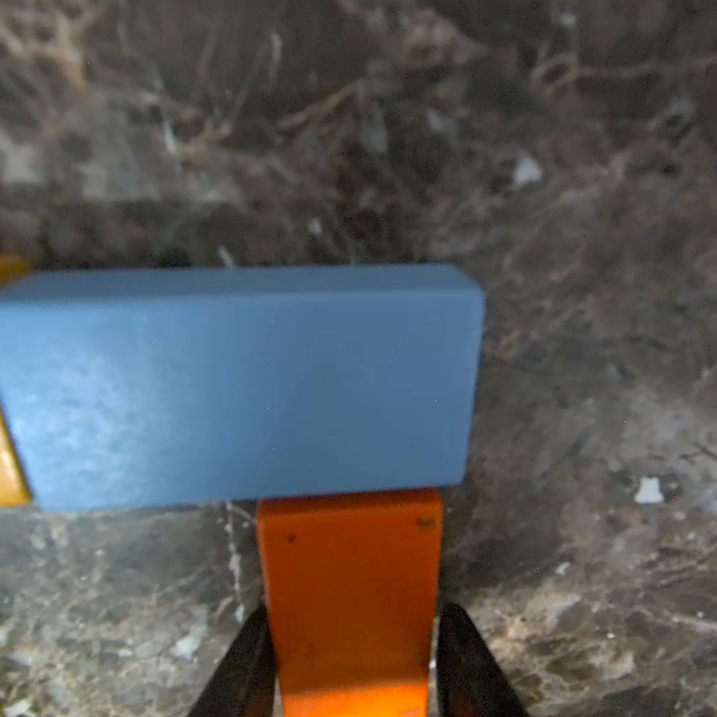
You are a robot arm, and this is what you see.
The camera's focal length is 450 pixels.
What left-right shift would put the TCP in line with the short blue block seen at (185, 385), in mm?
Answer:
22 mm to the left
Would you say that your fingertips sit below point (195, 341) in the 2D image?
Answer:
yes
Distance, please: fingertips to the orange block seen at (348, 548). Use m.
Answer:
0.031 m
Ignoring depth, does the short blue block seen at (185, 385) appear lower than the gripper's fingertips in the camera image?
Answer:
no
